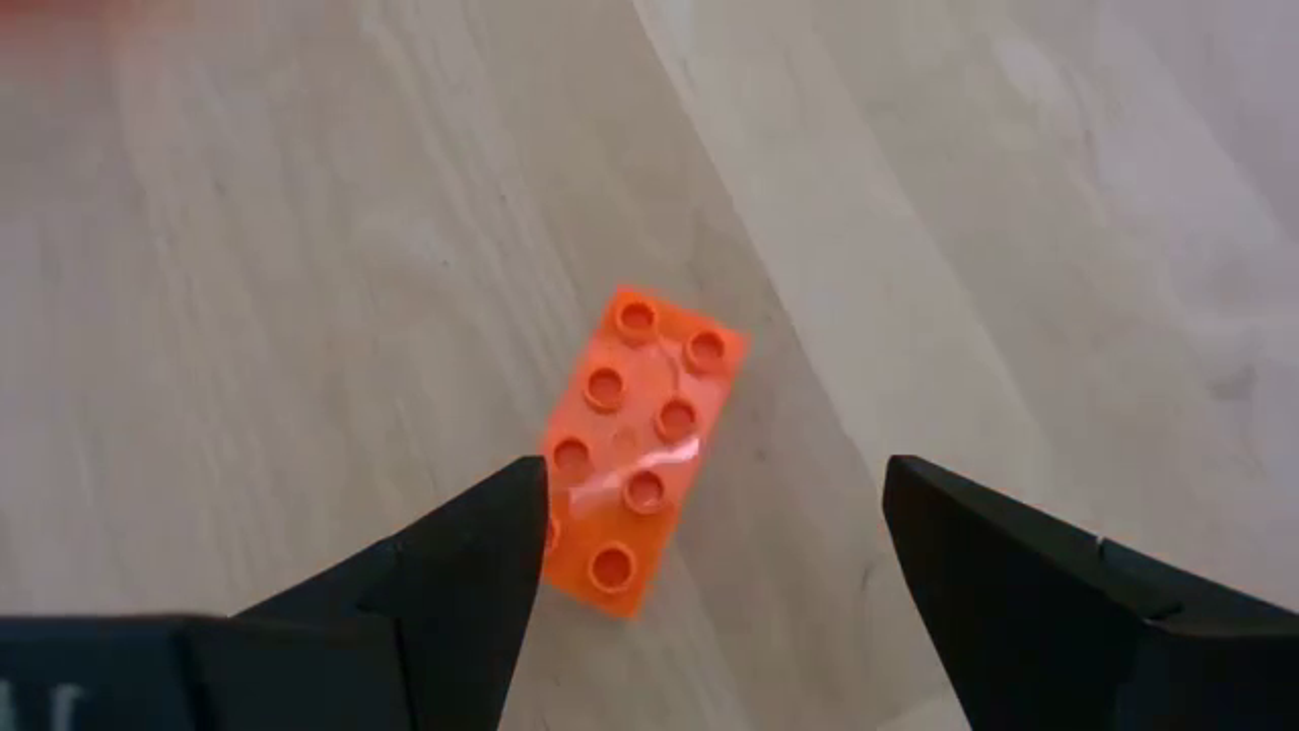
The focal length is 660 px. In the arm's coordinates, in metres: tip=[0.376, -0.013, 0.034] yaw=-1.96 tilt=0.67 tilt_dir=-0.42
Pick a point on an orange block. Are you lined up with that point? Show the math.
Orange block: at (634, 419)
Spot straight below the gripper: (695, 506)
Offset right in the image ~ -0.014 m
Offset up in the image ~ 0.015 m
Image right, in the arm's axes = (cos(yaw), sin(yaw)) = (cos(-1.96), sin(-1.96)) = (-0.379, -0.925)
Image up, in the arm's axes = (-sin(yaw), cos(yaw)) = (0.925, -0.379)
Move = offset right * image right + offset up * image up = -0.014 * (-0.379, -0.925) + 0.015 * (0.925, -0.379) = (0.019, 0.007) m
Target = tip + move = (0.376, -0.013) + (0.019, 0.007) = (0.395, -0.006) m
Length of the move = sqrt(0.019**2 + 0.007**2) = 0.02025 m
Lined up (within 0.02 m)? 0.02025 >= 0.02, so no
